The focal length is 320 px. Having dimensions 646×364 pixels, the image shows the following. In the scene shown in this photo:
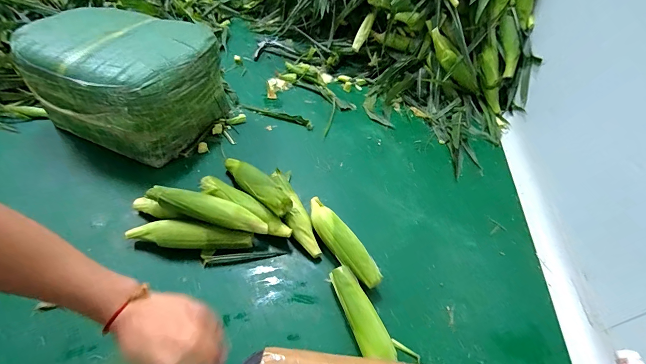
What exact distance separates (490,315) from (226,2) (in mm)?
1564

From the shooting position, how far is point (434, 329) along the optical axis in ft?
2.034

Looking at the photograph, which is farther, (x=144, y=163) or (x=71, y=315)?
(x=144, y=163)

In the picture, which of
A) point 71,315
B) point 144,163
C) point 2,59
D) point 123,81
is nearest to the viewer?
point 71,315

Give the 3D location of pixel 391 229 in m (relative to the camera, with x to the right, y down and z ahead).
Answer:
(0.164, 0.112, 0.757)

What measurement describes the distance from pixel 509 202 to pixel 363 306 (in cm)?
53.0

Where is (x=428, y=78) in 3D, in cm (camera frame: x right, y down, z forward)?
(36.7, -36.0, 110.9)

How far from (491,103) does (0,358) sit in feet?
4.529

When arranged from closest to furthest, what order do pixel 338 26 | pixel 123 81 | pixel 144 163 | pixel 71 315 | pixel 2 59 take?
pixel 71 315 → pixel 123 81 → pixel 144 163 → pixel 2 59 → pixel 338 26

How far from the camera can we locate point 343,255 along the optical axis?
655mm

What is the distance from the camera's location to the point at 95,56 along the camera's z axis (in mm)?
718

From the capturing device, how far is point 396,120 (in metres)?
1.046

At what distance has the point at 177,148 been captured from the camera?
839mm

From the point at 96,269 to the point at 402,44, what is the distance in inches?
44.64

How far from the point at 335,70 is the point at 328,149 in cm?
44.5

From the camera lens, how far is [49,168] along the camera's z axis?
2.758ft

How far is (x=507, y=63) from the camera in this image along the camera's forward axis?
1058 mm

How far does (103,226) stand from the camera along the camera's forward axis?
0.703 m

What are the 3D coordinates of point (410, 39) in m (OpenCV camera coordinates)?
(0.319, -0.518, 1.158)

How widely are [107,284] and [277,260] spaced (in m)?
0.355

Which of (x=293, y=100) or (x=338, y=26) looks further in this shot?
(x=338, y=26)

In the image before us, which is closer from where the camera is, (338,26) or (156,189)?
(156,189)

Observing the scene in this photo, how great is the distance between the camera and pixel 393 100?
111.1 cm
